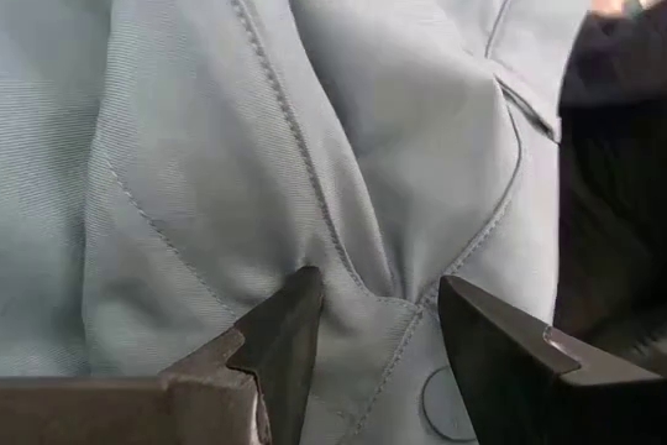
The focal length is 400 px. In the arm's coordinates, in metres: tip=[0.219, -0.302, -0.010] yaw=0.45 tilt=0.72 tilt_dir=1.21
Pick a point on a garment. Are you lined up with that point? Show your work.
Garment: at (371, 278)
Where the gripper would land, going straight down: (375, 296)
Offset right in the picture ≈ -0.003 m
Offset up in the picture ≈ 0.005 m
Picture right, in the arm's axes = (cos(yaw), sin(yaw)) = (cos(0.45), sin(0.45)) = (0.900, 0.435)
Picture up, in the arm's axes = (-sin(yaw), cos(yaw)) = (-0.435, 0.900)
Move = offset right × picture right + offset up × picture up = -0.003 × (0.900, 0.435) + 0.005 × (-0.435, 0.900) = (-0.005, 0.003) m
New position = tip + move = (0.219, -0.302) + (-0.005, 0.003) = (0.214, -0.299) m
Distance to move = √((-0.005)² + 0.003²) = 0.006 m
Lined up (within 0.02 m)? 0.006 < 0.02, so yes
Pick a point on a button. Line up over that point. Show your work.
Button: at (446, 402)
Where the gripper would land, going straight down: (375, 296)
Offset right in the picture ≈ 0.017 m
Offset up in the picture ≈ -0.028 m
Picture right, in the arm's axes = (cos(yaw), sin(yaw)) = (cos(0.45), sin(0.45)) = (0.900, 0.435)
Picture up, in the arm's axes = (-sin(yaw), cos(yaw)) = (-0.435, 0.900)
Move = offset right × picture right + offset up × picture up = 0.017 × (0.900, 0.435) + (-0.028) × (-0.435, 0.900) = (0.027, -0.018) m
New position = tip + move = (0.219, -0.302) + (0.027, -0.018) = (0.246, -0.320) m
Distance to move = √(0.027² + (-0.018)²) = 0.032 m
Already lined up (within 0.02 m)? 0.032 ≥ 0.02, so no
